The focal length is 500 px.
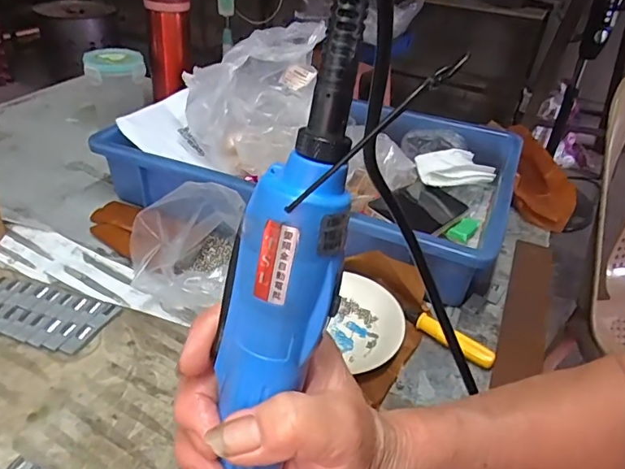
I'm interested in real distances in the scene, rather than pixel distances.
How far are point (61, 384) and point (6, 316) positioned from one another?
96 millimetres

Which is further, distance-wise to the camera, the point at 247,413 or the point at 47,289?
the point at 47,289

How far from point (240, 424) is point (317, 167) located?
10.0cm

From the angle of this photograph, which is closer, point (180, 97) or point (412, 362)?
point (412, 362)

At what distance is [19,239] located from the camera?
1.724ft

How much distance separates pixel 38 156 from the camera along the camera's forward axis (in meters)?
0.665

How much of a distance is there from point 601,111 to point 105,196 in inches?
96.62

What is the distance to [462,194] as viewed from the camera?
595 mm

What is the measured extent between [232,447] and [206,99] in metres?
0.448

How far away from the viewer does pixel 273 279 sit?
0.174 m

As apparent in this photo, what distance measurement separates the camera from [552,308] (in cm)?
149.3

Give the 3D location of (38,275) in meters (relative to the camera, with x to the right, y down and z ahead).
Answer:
(-0.260, 0.038, 0.482)

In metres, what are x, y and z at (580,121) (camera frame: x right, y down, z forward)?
(1.308, -0.551, 2.380)

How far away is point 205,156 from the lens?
2.029 feet

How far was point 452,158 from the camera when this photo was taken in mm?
599

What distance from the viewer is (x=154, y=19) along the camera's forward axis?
28.88 inches

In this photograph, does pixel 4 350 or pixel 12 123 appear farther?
pixel 12 123

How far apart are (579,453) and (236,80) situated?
0.515 m

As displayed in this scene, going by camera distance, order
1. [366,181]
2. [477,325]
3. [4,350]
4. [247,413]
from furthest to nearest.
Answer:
[366,181] → [477,325] → [4,350] → [247,413]

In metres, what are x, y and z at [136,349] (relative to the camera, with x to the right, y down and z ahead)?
(-0.145, 0.095, 0.416)

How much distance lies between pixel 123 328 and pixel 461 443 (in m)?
0.300

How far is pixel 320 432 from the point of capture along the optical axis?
0.188m

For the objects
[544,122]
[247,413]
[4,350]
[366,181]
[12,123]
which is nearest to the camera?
[247,413]
